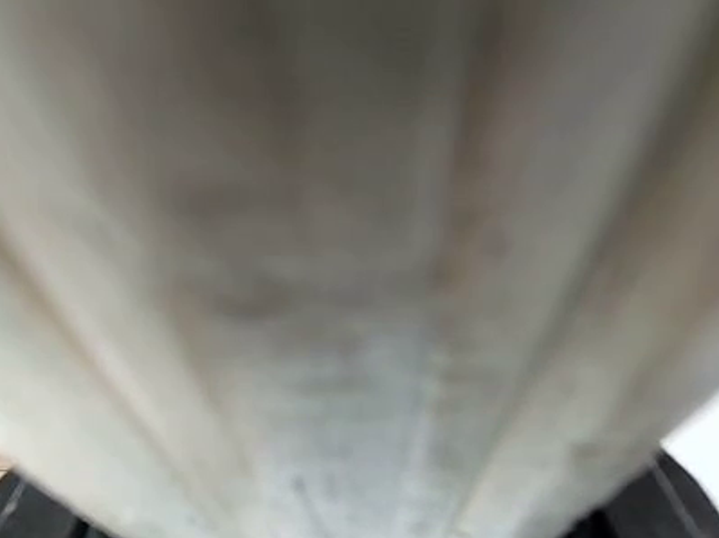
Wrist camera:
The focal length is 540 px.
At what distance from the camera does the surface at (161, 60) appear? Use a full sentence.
The surface at (161, 60) has a depth from the camera of 1.3 inches.
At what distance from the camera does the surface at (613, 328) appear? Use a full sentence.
The surface at (613, 328) has a depth from the camera of 1.8 inches.
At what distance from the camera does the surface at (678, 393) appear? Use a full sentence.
The surface at (678, 393) has a depth from the camera of 2.0 inches.
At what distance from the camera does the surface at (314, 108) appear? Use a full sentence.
The surface at (314, 108) has a depth from the camera of 1.4 inches.
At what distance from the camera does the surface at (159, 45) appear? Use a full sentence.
The surface at (159, 45) has a depth from the camera of 1.3 inches.
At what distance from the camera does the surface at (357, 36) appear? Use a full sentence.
The surface at (357, 36) has a depth from the camera of 1.3 inches.
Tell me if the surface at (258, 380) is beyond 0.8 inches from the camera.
yes
